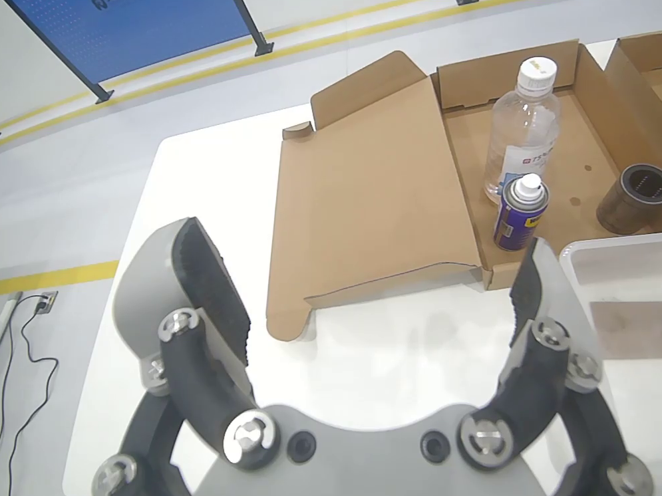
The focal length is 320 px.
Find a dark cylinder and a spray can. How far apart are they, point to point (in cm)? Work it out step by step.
Dark cylinder: at (642, 189), depth: about 32.8 cm
Spray can: at (523, 204), depth: about 30.1 cm
Offset in the image plane: about 14.6 cm
Depth offset = 32.8 - 30.1 = 2.7 cm
Total distance = sqrt(offset in the image plane^2 + depth offset^2) = sqrt(14.6^2 + 2.7^2) = 14.8 cm
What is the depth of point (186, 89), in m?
2.301
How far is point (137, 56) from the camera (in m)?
2.370
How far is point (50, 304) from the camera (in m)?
1.539
